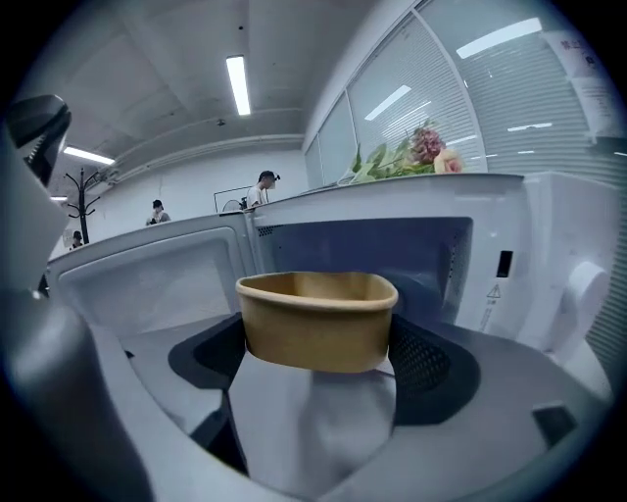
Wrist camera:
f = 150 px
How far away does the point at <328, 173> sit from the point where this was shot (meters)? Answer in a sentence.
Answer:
The image puts the point at <328, 173> at a depth of 2.5 m.
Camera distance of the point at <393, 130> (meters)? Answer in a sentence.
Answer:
Along the camera's viewing axis, the point at <393, 130> is 1.0 m out.
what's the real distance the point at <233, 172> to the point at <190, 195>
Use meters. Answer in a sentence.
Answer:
As the crow flies, the point at <233, 172> to the point at <190, 195> is 1.4 m.
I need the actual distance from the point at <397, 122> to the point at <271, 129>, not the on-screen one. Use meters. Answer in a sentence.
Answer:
The segment joining the point at <397, 122> and the point at <271, 129> has a length of 3.8 m.
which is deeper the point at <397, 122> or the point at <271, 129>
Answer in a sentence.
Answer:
Between the point at <397, 122> and the point at <271, 129>, the one lying at greater depth is the point at <271, 129>.
